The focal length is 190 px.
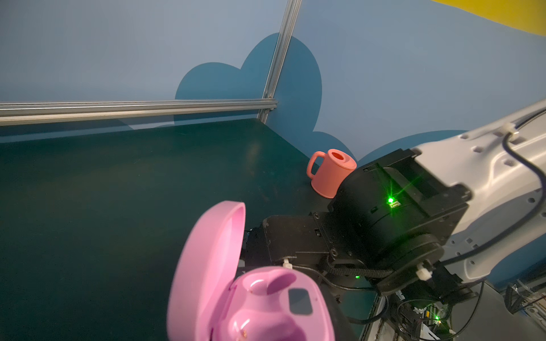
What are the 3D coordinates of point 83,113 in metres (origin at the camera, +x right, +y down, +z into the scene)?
(-0.408, -0.149, 0.420)

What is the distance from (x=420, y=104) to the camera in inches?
20.62

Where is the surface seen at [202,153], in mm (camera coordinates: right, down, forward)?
(-193, -85, 550)

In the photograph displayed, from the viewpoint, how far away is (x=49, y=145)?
399mm

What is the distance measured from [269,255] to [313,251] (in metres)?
0.03

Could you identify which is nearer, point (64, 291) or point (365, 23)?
point (64, 291)

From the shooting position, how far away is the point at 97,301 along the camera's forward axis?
0.26 metres

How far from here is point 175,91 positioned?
0.57 metres

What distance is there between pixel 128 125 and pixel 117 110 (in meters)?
0.06

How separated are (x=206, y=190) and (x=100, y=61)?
358 millimetres

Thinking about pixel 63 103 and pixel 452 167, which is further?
pixel 63 103

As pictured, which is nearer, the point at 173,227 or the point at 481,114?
the point at 173,227

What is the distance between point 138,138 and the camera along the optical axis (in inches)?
19.92

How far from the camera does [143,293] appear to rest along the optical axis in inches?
11.04

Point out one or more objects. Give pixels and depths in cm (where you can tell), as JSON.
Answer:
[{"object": "lid", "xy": [206, 266], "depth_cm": 7.0}, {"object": "wells", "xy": [266, 285]}]

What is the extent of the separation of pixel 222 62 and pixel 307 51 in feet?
0.97

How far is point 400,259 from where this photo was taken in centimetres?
13.2

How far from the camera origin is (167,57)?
50.8cm
